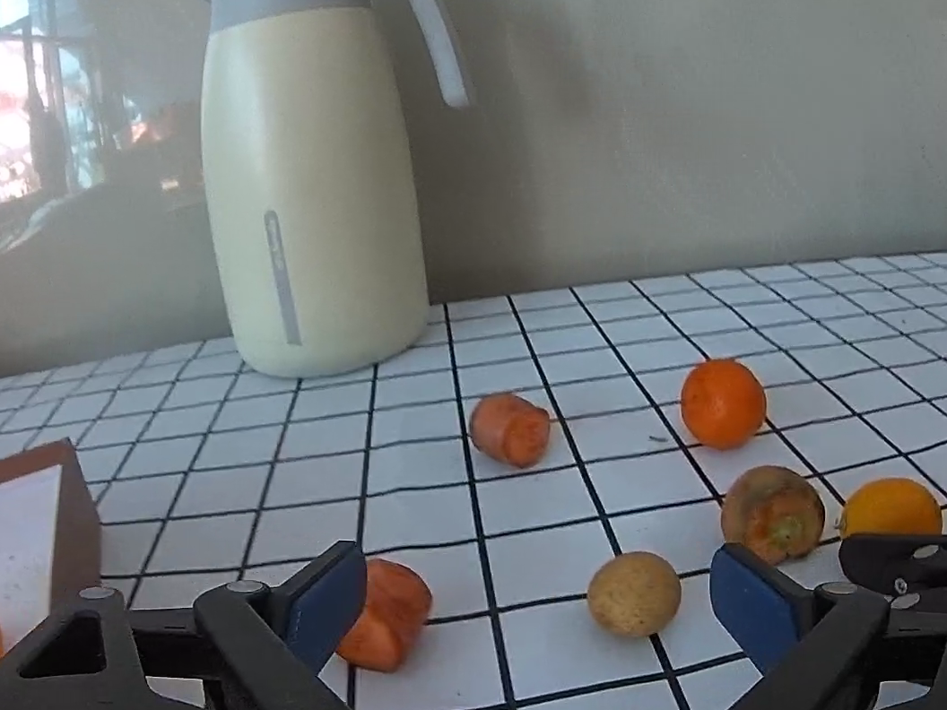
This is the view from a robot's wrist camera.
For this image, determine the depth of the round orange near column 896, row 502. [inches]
Roughly 7.9 inches from the viewpoint.

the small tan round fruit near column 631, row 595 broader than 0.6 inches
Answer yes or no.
yes

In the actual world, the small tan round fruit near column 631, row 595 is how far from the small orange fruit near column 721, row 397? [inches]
~4.6 inches

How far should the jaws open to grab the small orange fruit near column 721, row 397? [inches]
My estimate is 1.5 inches.

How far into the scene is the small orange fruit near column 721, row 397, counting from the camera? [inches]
Looks like 11.0 inches.

